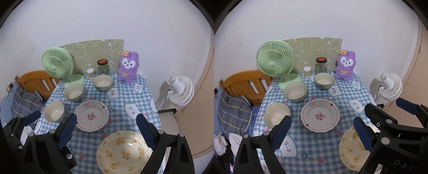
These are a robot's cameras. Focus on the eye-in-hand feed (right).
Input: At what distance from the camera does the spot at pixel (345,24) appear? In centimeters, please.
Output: 38.2 centimeters
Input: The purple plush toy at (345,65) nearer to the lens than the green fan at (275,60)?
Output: no
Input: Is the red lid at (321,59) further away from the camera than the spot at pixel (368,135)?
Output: yes
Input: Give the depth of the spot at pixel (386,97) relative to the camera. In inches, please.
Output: 23.5 inches
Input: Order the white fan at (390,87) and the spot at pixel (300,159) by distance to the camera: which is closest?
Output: the spot at pixel (300,159)
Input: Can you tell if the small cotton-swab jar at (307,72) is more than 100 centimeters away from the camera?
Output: no
